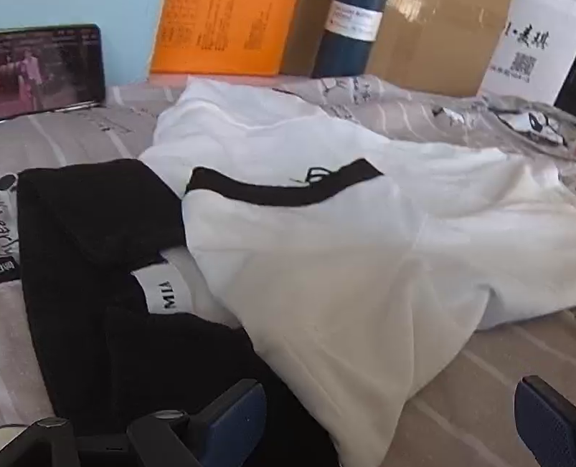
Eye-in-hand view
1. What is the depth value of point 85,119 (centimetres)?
Approximately 39 cm.
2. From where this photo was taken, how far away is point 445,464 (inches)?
Approximately 7 in.
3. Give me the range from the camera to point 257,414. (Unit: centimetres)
Approximately 13 cm.
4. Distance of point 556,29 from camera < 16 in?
No.
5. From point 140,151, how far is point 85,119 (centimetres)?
Approximately 8 cm.
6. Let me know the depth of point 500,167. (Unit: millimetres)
Approximately 487 mm.
